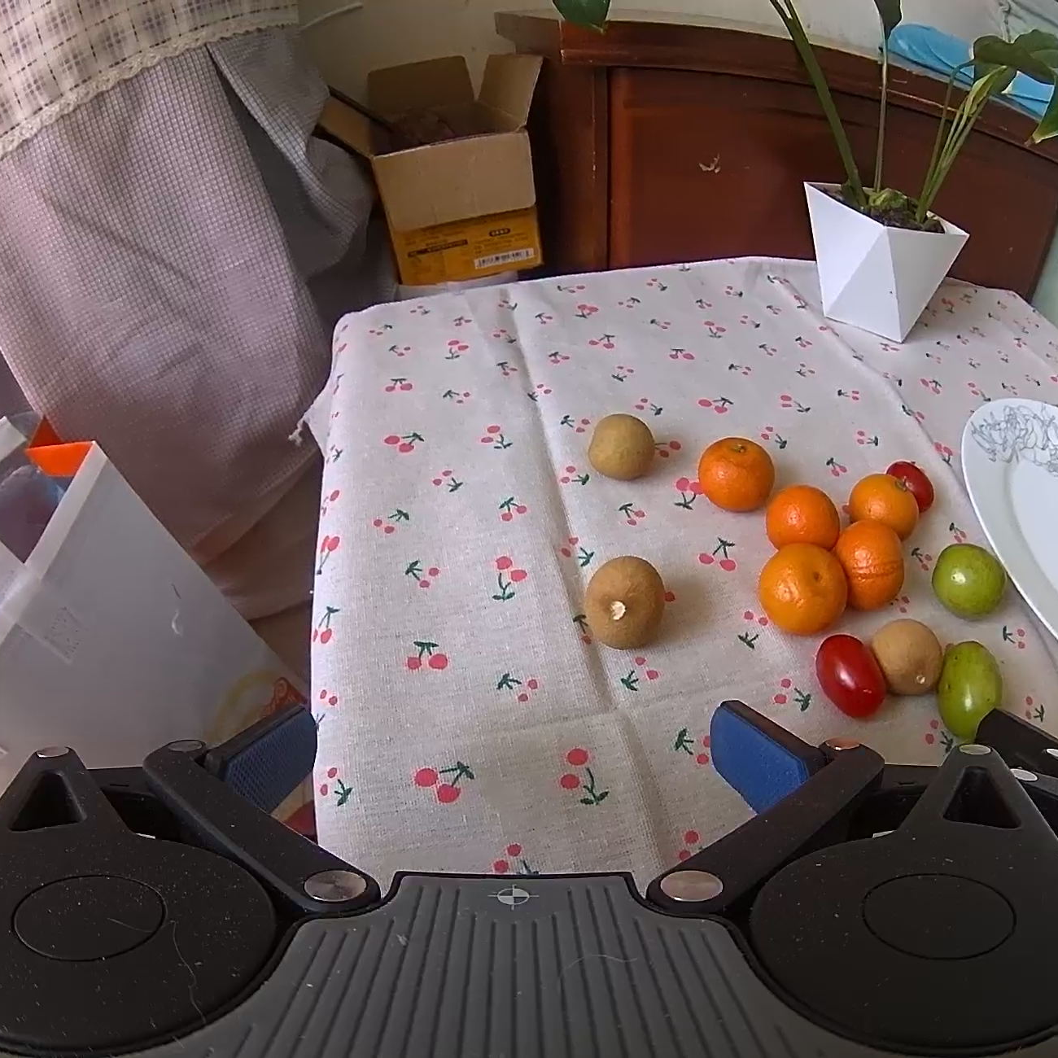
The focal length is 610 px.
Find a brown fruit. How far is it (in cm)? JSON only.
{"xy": [624, 592], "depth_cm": 18.8}
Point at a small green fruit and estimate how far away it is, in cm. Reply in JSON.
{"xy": [968, 574], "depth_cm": 18.5}
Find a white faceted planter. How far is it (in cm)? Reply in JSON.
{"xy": [881, 277], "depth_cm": 28.9}
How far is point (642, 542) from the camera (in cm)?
23.0
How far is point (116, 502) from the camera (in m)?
0.284
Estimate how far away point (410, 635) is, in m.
0.210
